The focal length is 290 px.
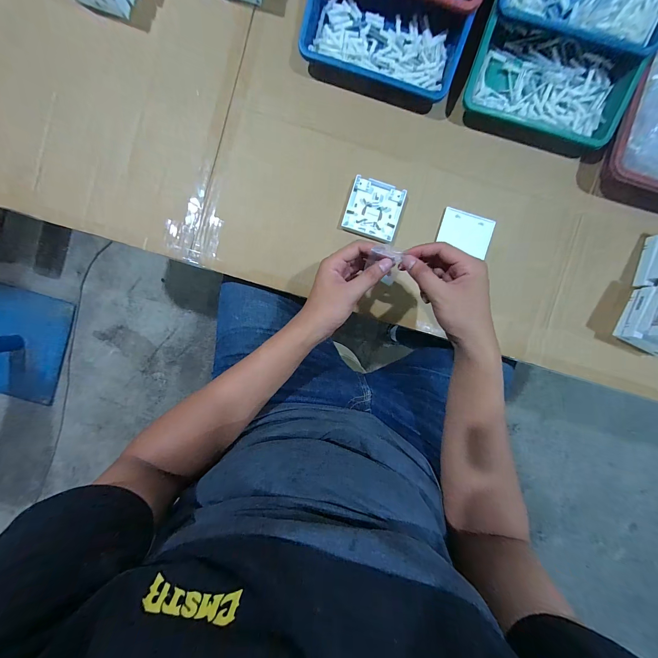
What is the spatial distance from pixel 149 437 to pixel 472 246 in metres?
0.54

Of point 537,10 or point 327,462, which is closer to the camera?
point 327,462

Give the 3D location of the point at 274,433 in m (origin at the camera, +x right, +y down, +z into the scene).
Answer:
(-0.069, 0.131, 0.358)

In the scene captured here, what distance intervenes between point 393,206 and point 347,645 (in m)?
0.51

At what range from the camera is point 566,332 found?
0.49 m

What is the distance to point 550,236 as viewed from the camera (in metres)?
0.48

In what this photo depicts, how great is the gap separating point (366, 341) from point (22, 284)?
4.917 ft

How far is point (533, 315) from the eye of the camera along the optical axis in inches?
19.37

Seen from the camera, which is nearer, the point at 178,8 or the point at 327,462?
the point at 327,462

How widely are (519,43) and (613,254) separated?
36.1 cm

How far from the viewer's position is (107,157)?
0.48 metres

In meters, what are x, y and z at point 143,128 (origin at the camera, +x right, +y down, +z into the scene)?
(-0.307, -0.333, 0.475)

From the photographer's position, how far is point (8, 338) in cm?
114.6

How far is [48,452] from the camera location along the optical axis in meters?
1.19

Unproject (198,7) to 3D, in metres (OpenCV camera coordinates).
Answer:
(-0.210, -0.516, 0.460)

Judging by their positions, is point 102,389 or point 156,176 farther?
point 102,389

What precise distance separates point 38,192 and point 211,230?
277 mm

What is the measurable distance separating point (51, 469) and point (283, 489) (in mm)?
1483

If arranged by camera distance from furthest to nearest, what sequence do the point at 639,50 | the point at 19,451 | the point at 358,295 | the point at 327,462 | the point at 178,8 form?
the point at 19,451, the point at 178,8, the point at 639,50, the point at 358,295, the point at 327,462

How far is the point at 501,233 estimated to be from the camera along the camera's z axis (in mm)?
477

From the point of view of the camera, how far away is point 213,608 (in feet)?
0.55

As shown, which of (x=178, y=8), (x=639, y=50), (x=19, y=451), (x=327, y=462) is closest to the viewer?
(x=327, y=462)

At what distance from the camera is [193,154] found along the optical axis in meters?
0.47
